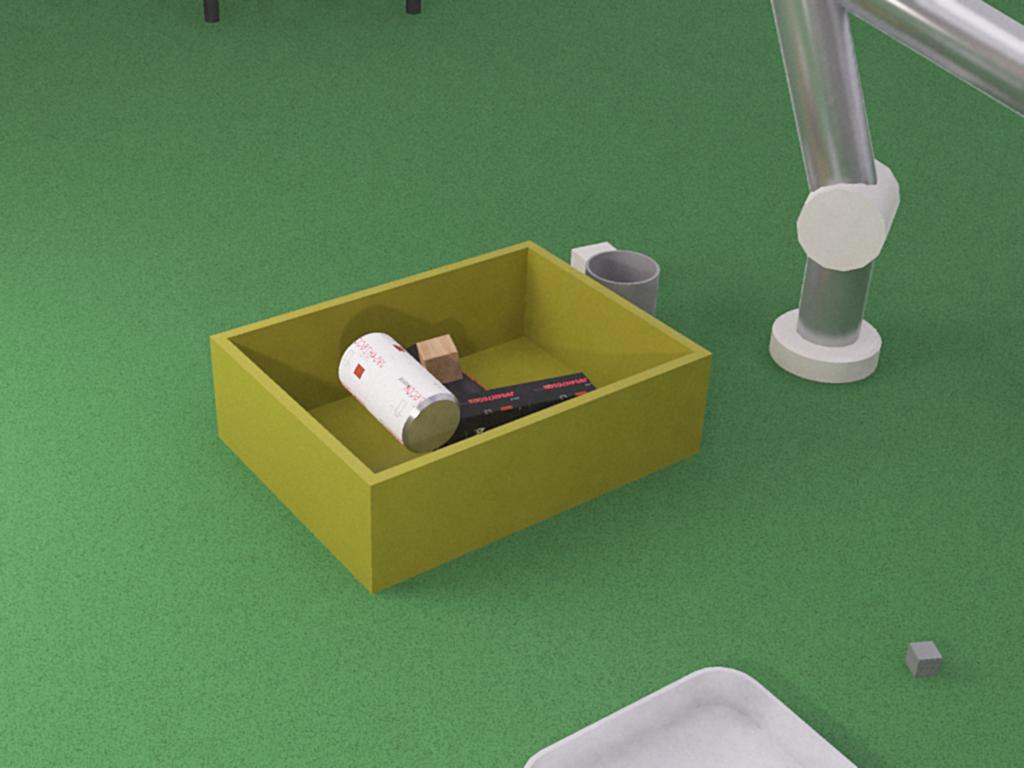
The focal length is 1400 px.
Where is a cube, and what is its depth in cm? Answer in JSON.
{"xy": [440, 359], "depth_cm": 143.5}
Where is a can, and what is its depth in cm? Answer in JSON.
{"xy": [400, 392], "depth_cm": 129.1}
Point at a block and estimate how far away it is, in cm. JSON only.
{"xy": [923, 659], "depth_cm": 117.3}
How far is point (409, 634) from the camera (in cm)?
120.5
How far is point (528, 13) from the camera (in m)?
2.704
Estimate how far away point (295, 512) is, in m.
1.337
